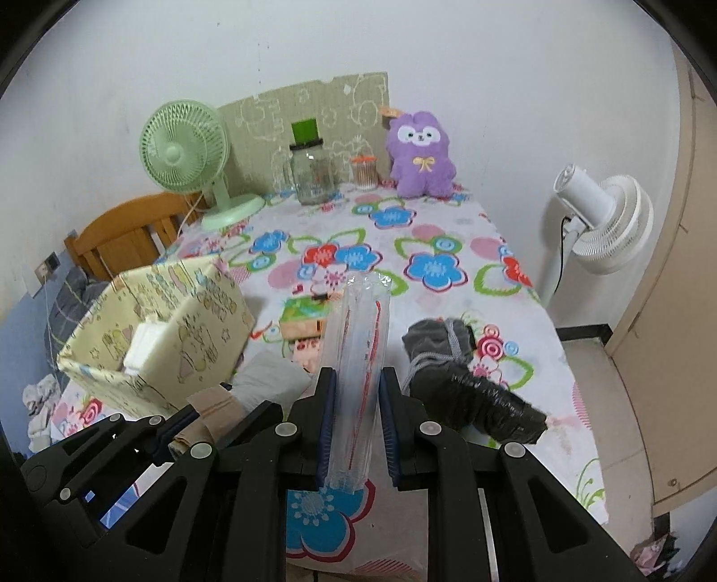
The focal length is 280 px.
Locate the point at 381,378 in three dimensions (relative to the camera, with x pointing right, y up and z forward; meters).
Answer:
(0.011, -0.030, 0.115)

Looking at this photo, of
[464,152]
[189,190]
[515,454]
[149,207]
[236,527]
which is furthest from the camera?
[149,207]

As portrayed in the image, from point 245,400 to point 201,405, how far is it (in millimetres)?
22

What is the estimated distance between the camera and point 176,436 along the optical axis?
0.091 m

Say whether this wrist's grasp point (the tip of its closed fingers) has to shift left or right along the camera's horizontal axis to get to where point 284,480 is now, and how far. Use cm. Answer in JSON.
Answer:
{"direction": "left", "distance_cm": 2.2}

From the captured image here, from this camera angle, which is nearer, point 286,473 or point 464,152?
point 286,473

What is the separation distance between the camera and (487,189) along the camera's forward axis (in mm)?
633

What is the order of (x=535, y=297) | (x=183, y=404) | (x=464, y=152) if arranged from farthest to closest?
(x=464, y=152) → (x=535, y=297) → (x=183, y=404)

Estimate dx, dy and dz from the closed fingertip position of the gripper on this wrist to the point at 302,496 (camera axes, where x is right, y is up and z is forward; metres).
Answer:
(-0.041, -0.104, 0.038)

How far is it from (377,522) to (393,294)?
0.237 meters

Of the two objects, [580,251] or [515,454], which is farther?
[580,251]

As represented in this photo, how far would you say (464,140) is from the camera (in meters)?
0.553

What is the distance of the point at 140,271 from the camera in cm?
26.6

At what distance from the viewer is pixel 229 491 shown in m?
0.064

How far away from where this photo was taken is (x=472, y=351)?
0.729 feet

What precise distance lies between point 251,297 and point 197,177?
0.333 meters

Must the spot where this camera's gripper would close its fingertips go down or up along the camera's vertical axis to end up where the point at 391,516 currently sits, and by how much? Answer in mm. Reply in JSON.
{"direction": "down", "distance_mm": 108}

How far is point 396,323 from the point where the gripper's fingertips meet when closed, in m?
0.161

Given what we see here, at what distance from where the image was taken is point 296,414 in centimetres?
8.9

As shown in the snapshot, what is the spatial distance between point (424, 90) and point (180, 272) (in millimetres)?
624

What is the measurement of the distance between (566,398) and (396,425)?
0.691 ft

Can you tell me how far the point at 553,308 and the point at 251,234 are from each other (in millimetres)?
1091

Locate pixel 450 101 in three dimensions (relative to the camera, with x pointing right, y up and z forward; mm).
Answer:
(222, 486, 490)

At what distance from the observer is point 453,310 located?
0.286 m

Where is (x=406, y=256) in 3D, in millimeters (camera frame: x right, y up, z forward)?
(69, 69, 372)

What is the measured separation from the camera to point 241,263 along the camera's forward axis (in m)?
0.425

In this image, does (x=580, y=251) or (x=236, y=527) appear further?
(x=580, y=251)
